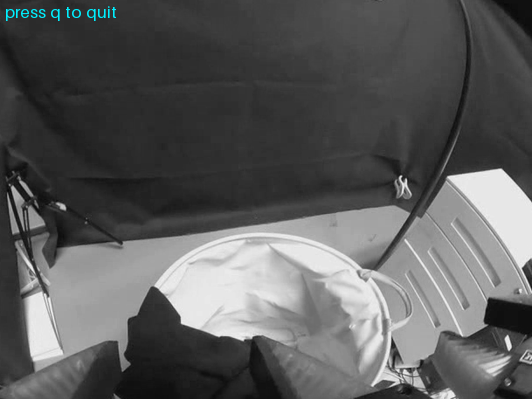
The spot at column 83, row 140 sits 68.1 centimetres from the camera.
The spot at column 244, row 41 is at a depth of 63.7 centimetres.
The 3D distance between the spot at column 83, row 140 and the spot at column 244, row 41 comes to 56.7 centimetres.
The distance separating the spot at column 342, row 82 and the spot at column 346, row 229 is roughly 75.3 centimetres.
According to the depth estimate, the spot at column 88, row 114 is 62.6 centimetres from the camera.
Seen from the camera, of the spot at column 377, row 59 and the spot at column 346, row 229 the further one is the spot at column 346, row 229.
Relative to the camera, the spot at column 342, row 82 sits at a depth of 82.4 centimetres.
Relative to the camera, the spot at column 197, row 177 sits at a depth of 93.2 centimetres.
